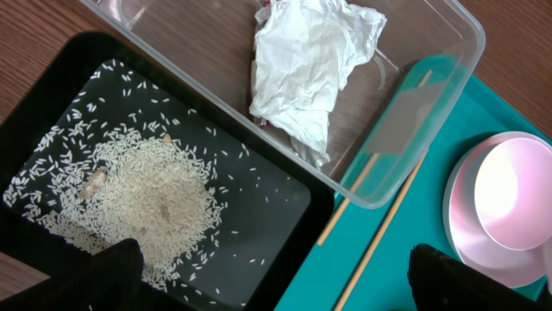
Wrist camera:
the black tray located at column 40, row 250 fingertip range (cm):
26
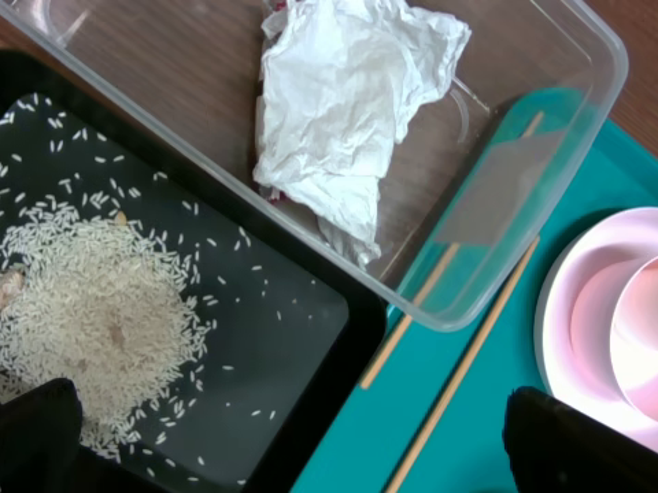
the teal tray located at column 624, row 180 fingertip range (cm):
37
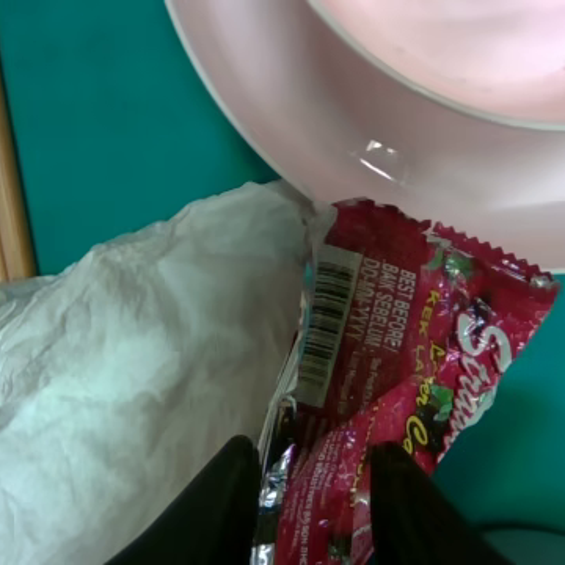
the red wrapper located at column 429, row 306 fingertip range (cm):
4
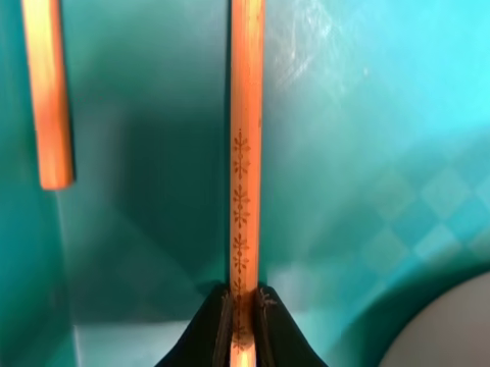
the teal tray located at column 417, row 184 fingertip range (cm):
6
